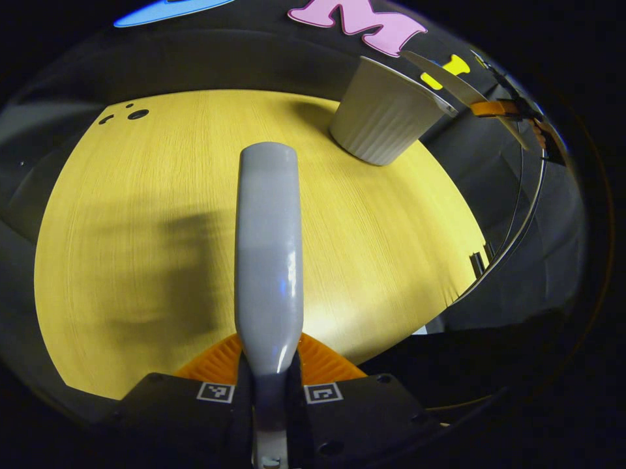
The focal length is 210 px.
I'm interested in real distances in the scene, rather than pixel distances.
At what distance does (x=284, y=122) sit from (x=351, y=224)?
0.195 metres

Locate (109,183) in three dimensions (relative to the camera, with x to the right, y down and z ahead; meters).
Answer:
(-0.201, -0.063, 0.128)

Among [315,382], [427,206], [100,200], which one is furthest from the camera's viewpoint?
[427,206]

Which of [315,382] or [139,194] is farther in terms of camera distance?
[139,194]

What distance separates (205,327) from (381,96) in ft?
1.072

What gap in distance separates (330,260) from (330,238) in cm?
2.5

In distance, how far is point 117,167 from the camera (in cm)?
13.8

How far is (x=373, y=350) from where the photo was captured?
168mm

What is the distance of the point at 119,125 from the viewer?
155 millimetres

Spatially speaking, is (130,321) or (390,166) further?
(390,166)

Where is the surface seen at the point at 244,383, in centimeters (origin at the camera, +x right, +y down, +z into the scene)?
(-2.6, 7.7, 6.7)

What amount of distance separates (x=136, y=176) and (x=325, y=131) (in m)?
0.271

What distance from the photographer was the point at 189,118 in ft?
0.662

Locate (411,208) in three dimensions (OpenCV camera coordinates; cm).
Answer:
(14.9, -4.3, 28.4)

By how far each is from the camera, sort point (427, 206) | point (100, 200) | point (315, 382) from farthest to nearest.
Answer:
point (427, 206) > point (100, 200) > point (315, 382)

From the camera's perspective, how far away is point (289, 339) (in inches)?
3.52

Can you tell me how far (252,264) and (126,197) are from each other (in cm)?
15.9

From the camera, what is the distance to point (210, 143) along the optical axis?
0.633 feet

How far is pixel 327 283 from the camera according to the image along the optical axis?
17.9cm

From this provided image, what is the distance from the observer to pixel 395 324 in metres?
0.190

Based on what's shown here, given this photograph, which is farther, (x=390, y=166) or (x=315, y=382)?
(x=390, y=166)

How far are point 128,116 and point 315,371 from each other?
0.401 meters

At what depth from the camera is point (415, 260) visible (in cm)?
24.0
